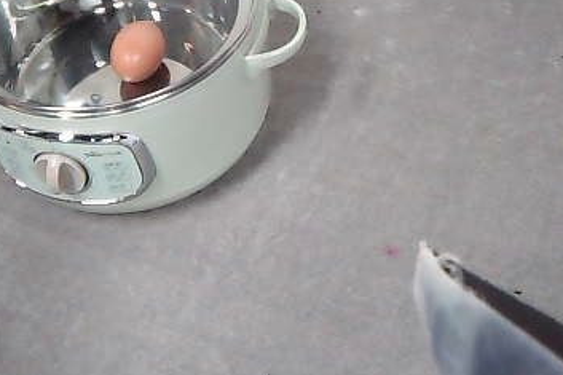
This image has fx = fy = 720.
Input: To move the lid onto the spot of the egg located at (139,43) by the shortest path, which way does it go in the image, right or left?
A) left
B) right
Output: B) right
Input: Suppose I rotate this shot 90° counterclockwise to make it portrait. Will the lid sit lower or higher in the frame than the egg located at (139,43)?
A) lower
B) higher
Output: A) lower
